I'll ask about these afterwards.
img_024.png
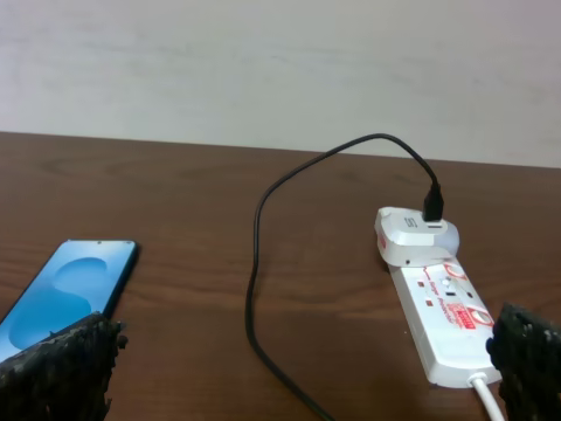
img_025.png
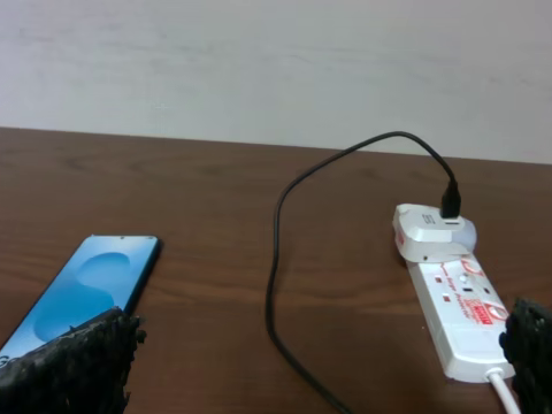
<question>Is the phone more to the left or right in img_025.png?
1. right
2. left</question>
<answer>2</answer>
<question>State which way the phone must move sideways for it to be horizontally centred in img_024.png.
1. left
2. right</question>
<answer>2</answer>
